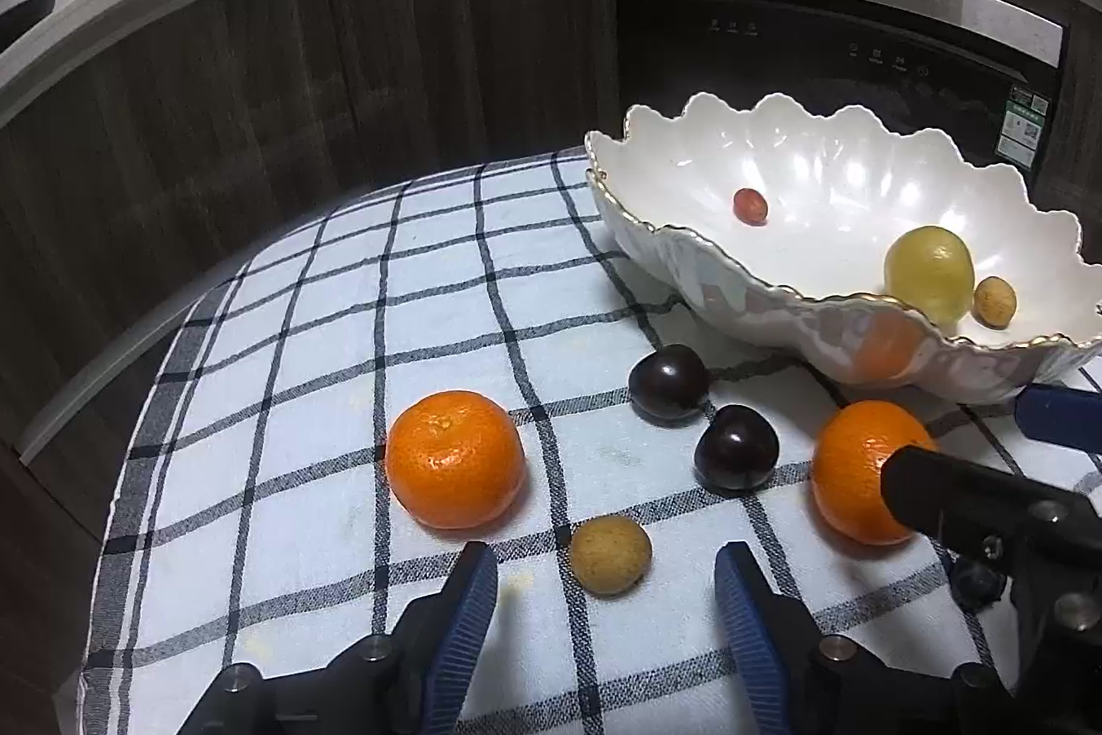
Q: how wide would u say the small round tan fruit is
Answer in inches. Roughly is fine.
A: Close to 1 in.
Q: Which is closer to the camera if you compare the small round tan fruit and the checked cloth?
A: The small round tan fruit, it seems.
